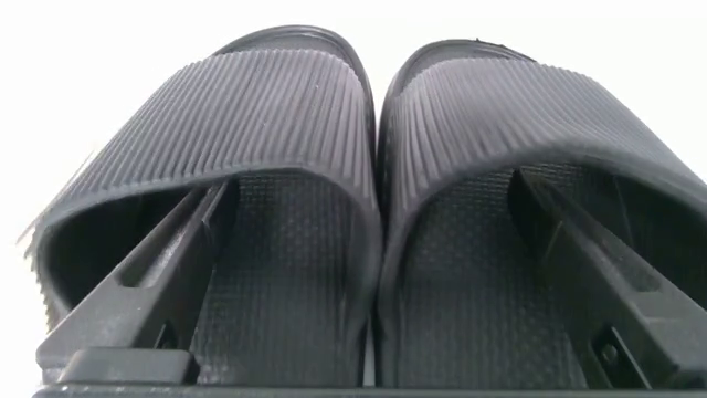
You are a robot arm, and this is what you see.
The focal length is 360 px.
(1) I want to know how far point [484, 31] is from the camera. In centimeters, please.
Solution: 18.1 cm
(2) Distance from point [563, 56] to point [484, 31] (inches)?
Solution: 2.0 in
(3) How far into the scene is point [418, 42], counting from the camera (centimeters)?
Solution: 18.5 cm
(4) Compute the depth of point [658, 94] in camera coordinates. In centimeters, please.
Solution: 21.7 cm
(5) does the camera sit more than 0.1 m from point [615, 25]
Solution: Yes
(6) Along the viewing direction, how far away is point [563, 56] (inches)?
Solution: 7.7 in
